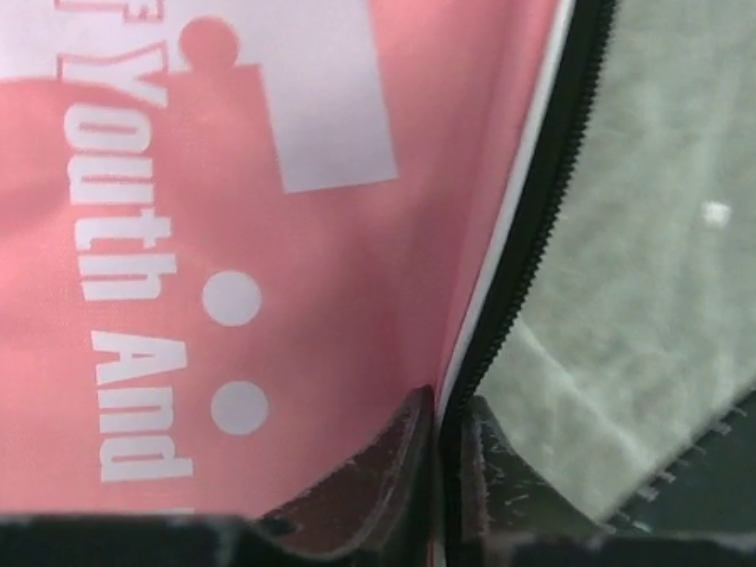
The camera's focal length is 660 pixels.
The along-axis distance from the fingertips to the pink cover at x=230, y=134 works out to 7.0 cm.
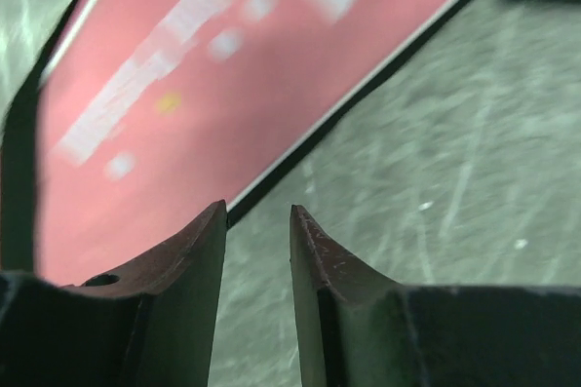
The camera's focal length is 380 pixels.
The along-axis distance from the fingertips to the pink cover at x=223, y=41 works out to 10.7 cm.
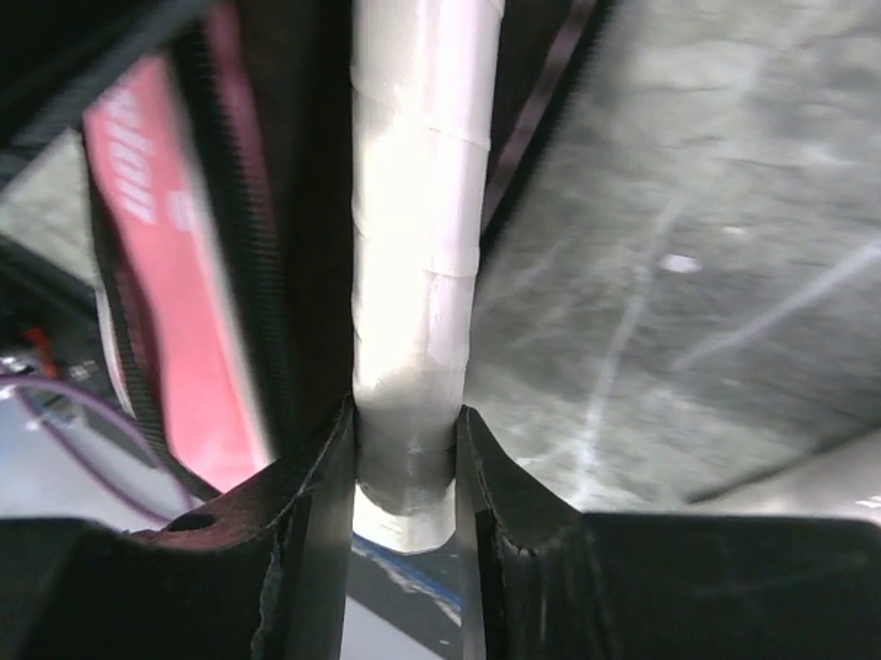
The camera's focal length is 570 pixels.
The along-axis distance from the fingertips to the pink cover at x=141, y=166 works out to 3.7 cm.
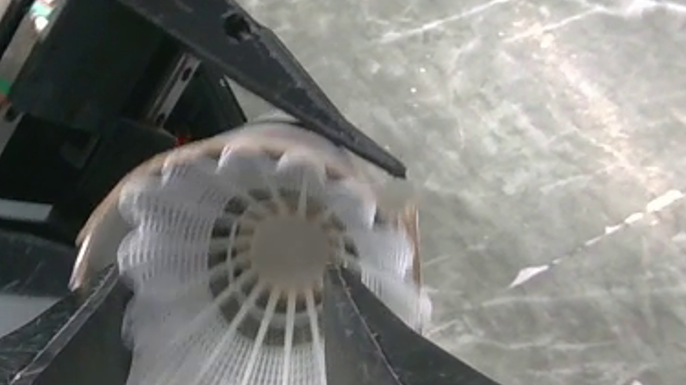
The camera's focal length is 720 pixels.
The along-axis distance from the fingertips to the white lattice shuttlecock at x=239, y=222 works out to 1.3 cm.
